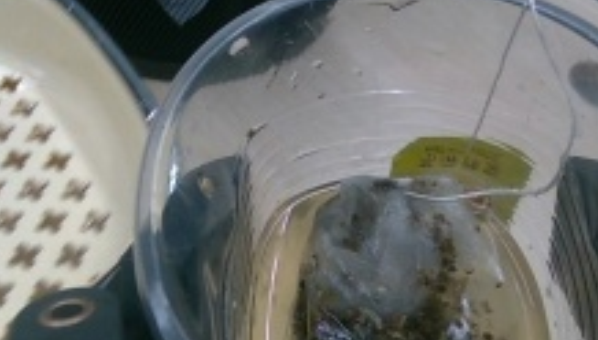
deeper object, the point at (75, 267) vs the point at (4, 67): point at (4, 67)
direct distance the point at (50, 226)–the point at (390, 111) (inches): 3.7
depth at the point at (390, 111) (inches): 6.0
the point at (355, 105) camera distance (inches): 5.9
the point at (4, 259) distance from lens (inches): 6.2
